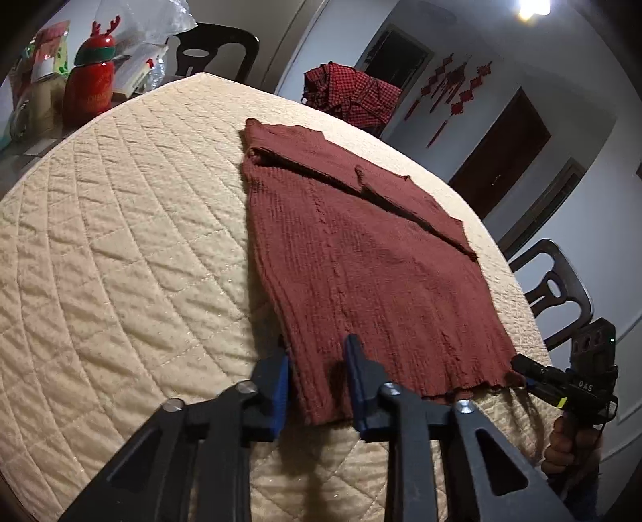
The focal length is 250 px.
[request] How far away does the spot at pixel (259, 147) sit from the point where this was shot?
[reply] Around 0.219 metres.
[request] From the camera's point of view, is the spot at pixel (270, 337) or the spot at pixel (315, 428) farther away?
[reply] The spot at pixel (270, 337).
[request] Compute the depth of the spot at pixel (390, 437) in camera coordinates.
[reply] Around 0.065 metres.
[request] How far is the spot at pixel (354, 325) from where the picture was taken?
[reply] Around 0.147 metres.
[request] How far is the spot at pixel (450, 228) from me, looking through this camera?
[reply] Around 0.343 metres.
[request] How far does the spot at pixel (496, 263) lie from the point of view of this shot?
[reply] Around 0.446 metres.
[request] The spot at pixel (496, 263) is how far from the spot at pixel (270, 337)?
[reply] Around 0.538 metres.
